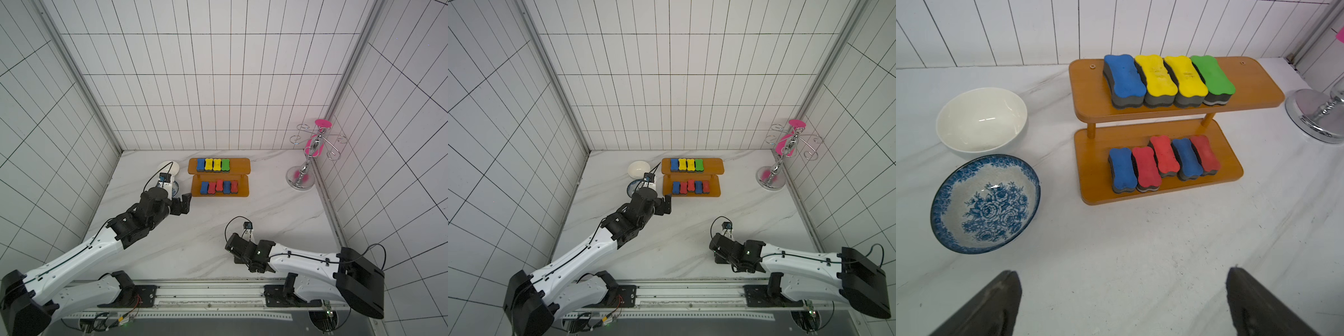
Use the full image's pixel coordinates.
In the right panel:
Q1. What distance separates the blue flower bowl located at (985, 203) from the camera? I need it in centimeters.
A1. Approximately 30.1 cm.

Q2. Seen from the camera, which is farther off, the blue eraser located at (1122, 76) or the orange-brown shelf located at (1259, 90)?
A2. The orange-brown shelf lies farther out.

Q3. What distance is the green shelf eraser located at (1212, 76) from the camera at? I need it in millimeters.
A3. It's about 276 mm away.

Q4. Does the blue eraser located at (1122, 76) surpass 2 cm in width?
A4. yes

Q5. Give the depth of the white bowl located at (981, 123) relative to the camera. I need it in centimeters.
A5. 35.8 cm, roughly.

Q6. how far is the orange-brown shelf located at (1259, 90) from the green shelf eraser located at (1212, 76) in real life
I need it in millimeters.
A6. About 84 mm apart.

